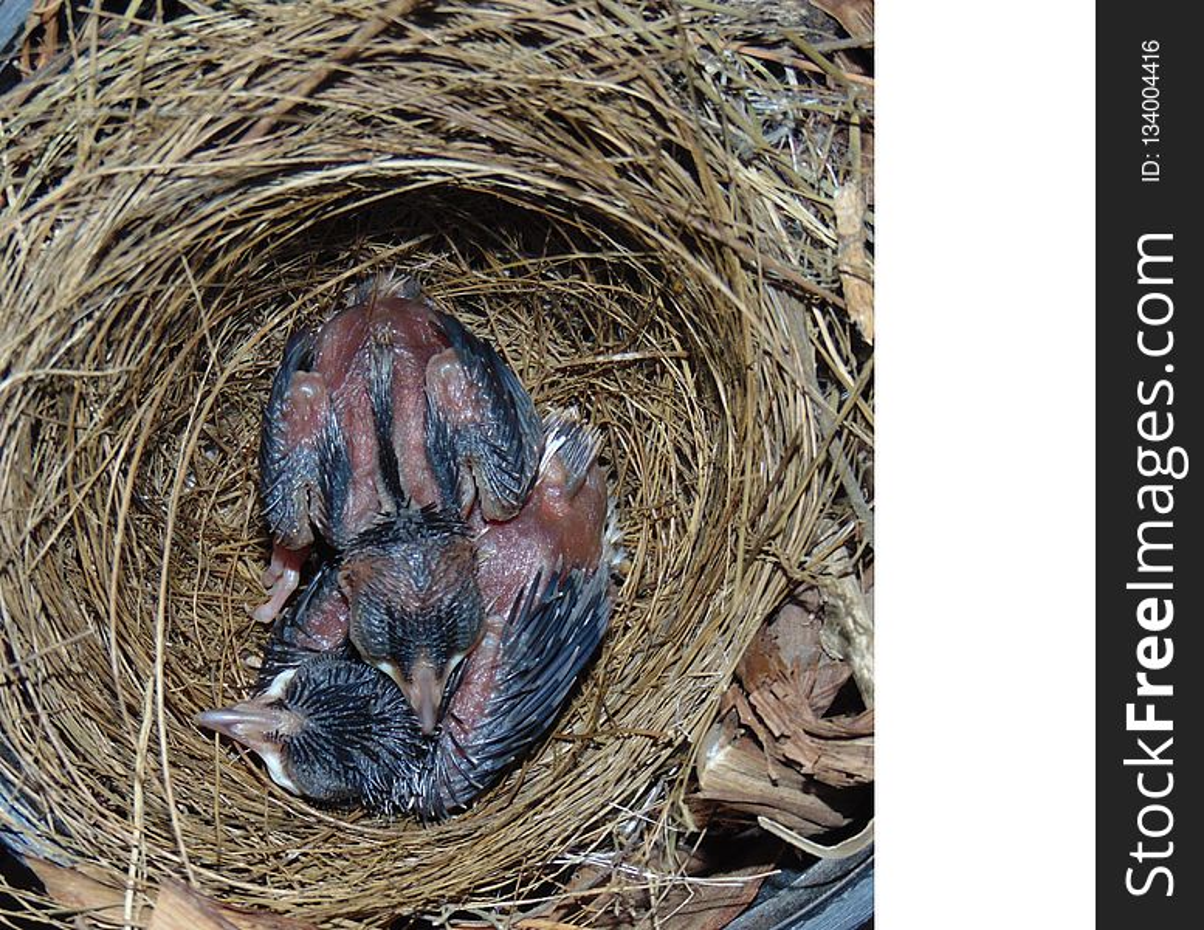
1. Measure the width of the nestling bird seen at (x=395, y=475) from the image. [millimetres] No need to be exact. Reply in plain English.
32 millimetres or so.
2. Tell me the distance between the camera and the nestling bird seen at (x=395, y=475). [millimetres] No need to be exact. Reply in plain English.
It's about 195 millimetres away.
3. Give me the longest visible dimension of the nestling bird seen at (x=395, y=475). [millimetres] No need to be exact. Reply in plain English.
It measures roughly 54 millimetres.
